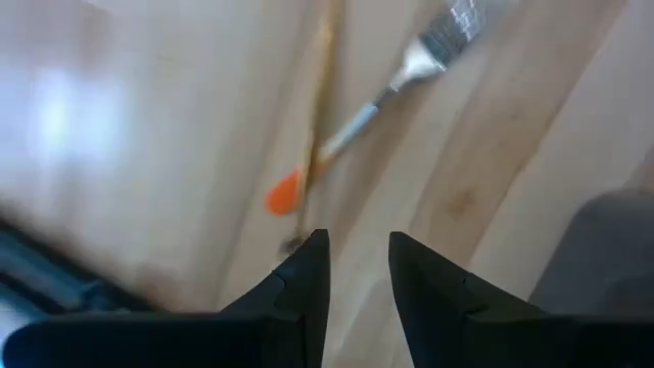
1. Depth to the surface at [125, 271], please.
10.8 in
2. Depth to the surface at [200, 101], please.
8.7 in
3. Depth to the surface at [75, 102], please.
9.8 in
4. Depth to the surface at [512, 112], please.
6.7 in
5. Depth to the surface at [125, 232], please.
10.4 in
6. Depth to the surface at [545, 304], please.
7.3 in
